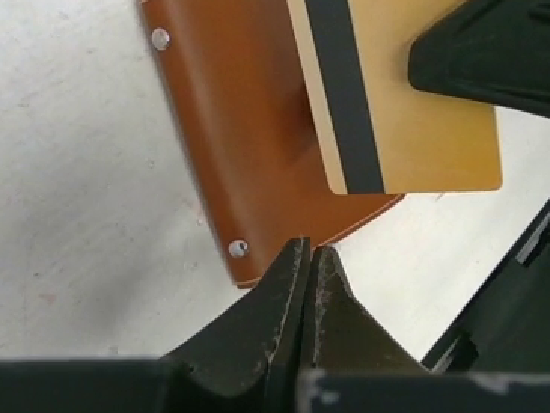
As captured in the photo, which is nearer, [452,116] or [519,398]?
[519,398]

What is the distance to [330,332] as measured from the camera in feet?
0.292

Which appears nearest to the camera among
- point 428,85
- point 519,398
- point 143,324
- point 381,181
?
point 519,398

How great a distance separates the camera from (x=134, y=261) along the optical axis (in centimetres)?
19.6

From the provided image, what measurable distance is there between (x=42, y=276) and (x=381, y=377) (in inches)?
6.55

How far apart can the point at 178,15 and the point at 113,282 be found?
0.086 m

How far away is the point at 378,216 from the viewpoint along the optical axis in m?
0.251

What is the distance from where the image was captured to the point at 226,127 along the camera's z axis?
19.8cm

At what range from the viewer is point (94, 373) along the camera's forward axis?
3.5 cm

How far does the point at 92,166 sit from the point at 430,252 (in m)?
0.155

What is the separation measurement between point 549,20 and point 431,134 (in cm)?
4.3

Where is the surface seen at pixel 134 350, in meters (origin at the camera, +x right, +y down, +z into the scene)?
(-0.045, 0.047, 0.198)

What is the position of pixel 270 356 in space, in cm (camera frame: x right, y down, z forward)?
(0.0, 2.0, 8.0)

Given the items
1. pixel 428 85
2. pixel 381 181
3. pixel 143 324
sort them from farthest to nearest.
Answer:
pixel 143 324
pixel 381 181
pixel 428 85

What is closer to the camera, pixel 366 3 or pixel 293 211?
pixel 366 3

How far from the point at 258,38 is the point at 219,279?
0.084 meters

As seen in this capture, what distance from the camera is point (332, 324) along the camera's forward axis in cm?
9.2

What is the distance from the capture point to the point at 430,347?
0.895 ft

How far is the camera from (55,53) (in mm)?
179

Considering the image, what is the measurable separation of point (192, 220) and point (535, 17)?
0.412 ft

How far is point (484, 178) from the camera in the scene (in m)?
0.159

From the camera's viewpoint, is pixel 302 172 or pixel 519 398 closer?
pixel 519 398

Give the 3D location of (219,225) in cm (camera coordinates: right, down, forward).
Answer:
(-1.9, 0.6, 20.5)
